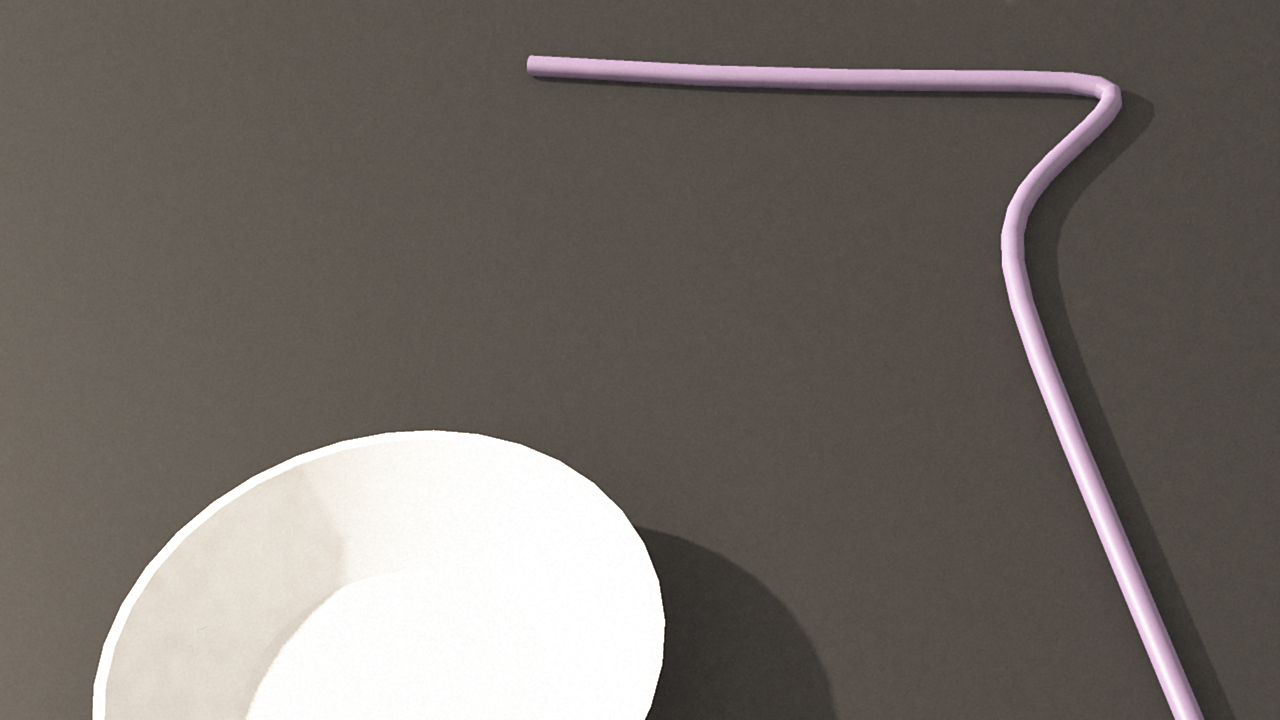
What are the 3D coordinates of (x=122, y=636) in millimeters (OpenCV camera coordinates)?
(-136, 73, 653)

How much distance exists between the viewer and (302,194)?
2.602 ft

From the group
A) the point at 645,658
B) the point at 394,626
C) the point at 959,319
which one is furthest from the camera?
the point at 959,319

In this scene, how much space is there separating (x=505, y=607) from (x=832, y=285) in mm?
144

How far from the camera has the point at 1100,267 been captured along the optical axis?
2.364ft

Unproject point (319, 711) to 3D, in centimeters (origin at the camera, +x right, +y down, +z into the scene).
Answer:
(-8.4, 9.2, 65.2)

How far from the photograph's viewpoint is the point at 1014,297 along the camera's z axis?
71.0 cm

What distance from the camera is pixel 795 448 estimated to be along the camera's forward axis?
69.2 centimetres

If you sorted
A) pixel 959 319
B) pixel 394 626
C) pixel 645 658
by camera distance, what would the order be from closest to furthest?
pixel 645 658 < pixel 394 626 < pixel 959 319

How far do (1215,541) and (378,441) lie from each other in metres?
0.23

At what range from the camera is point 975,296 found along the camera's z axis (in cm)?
72.0

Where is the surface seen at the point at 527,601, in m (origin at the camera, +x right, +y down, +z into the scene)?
(-0.030, 0.064, 0.664)

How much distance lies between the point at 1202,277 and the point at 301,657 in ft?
0.91

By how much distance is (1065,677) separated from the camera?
629 millimetres

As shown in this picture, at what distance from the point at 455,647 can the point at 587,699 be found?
0.04 meters

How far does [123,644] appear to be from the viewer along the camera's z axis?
2.139 feet

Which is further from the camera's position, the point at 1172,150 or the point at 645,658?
the point at 1172,150

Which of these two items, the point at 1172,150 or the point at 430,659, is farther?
the point at 1172,150

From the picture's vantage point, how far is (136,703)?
0.64 meters

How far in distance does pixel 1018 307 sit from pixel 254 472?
0.735ft

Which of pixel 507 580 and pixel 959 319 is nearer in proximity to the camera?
pixel 507 580

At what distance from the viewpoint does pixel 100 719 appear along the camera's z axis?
635mm

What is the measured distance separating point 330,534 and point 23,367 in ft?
0.45
